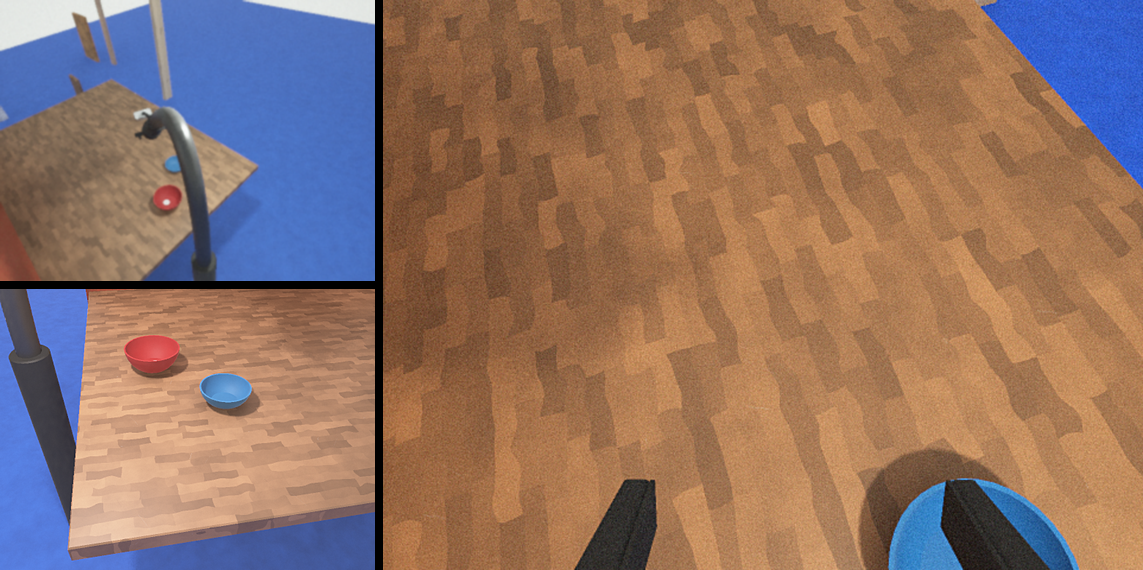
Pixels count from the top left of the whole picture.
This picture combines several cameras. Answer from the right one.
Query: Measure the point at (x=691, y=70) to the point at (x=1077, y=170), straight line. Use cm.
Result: 37.9
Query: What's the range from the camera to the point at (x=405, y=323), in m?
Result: 0.373
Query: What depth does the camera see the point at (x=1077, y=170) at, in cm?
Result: 40.1
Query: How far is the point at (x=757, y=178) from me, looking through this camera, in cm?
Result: 41.8
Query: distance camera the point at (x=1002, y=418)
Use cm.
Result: 31.2
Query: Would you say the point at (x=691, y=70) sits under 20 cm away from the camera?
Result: no
